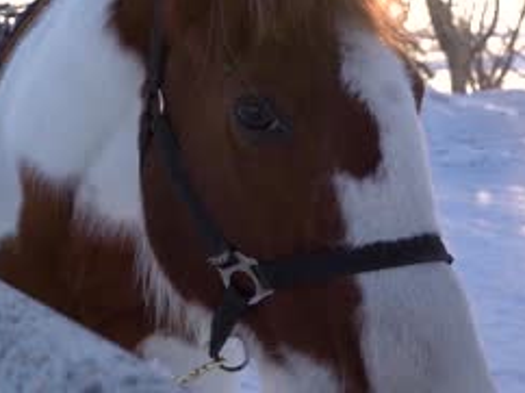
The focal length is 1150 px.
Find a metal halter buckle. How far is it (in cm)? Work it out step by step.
Location: (248, 272)
Opposite edges: (220, 255), (267, 296)
Span in the image = √((267 − 220)² + (296 − 255)²) = 62 px
Physical span ≈ 6.1 cm
Depth = focal length × physical span ÷ span in the image = 1150 × 6.1 ÷ 62 = 113.1 cm
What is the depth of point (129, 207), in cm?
128.2
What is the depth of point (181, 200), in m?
1.17
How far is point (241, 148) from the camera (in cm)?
109.9
